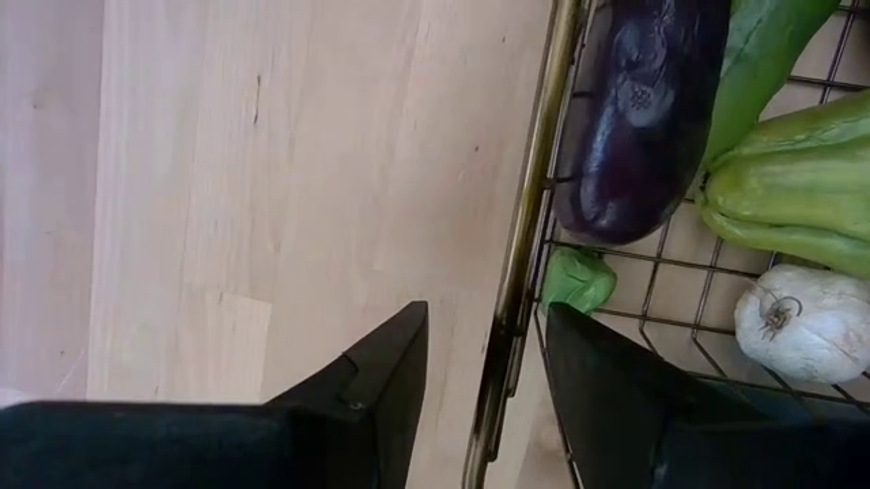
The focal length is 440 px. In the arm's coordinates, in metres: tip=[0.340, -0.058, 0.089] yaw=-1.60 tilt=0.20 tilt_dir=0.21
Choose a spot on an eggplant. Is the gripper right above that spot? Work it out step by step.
Eggplant: pixel (635, 163)
Going straight down, the gripper lands at: (471, 258)
Gap right in the picture ≈ 0.048 m
Gap up in the picture ≈ 0.041 m
Picture right, in the arm's axes = (cos(yaw), sin(yaw)) = (cos(-1.60), sin(-1.60)) = (-0.029, -1.000)
Picture up, in the arm's axes = (-sin(yaw), cos(yaw)) = (1.000, -0.029)
Move = gap right × picture right + gap up × picture up = 0.048 × (-0.029, -1.000) + 0.041 × (1.000, -0.029) = (0.040, -0.049) m
Goal = tip + move = (0.340, -0.058) + (0.040, -0.049) = (0.380, -0.107) m
Distance to move = √(0.040² + (-0.049)²) = 0.063 m
Lined up (within 0.02 m)? 0.063 ≥ 0.02, so no
